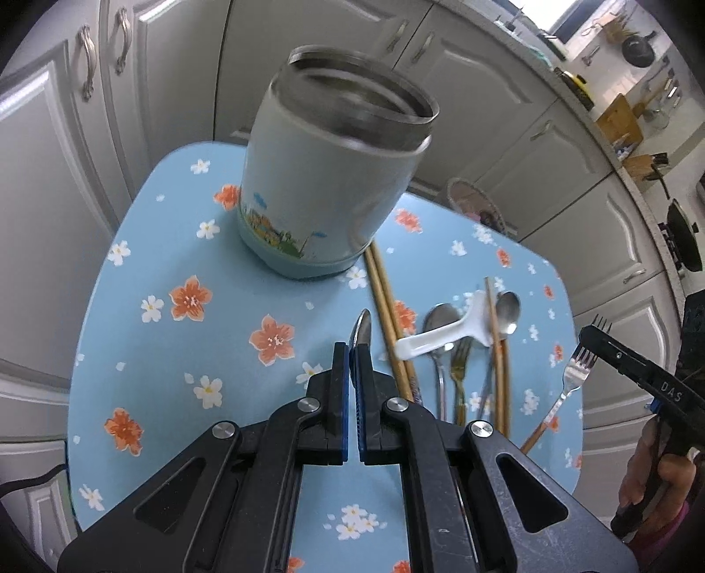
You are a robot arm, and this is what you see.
the surface at (268, 201) vs the jar at (335, 176) farther	The surface at (268, 201).
distance camera to the surface at (212, 195)	19 centimetres.
the surface at (482, 281) z-depth	27 centimetres.
how much farther the surface at (520, 334) is than the surface at (245, 407)	12 centimetres.
